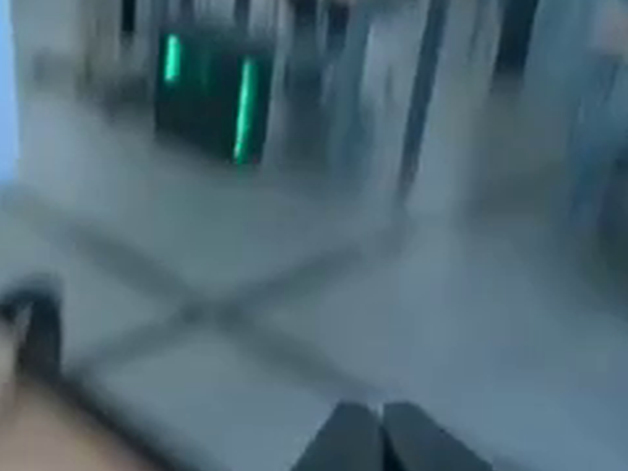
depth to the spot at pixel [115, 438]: 57 centimetres
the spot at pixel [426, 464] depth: 9 centimetres
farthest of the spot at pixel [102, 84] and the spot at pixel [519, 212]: The spot at pixel [102, 84]
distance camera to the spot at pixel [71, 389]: 60 centimetres
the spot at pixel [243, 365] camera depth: 218 centimetres
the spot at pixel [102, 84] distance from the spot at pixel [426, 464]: 426 centimetres
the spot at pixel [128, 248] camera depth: 271 centimetres
